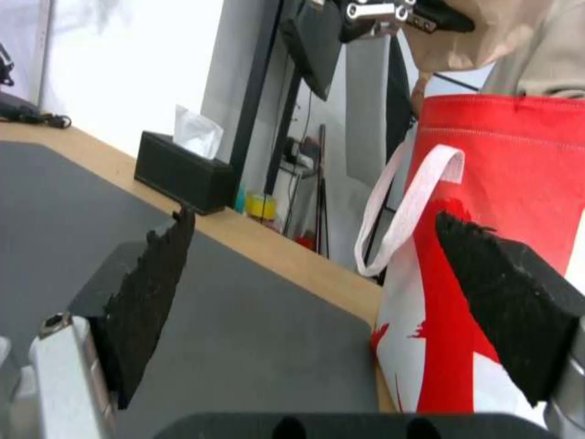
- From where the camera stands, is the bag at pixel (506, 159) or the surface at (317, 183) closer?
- the bag at pixel (506, 159)
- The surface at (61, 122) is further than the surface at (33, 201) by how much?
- ~37.0 centimeters
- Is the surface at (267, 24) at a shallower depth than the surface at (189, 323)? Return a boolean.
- false
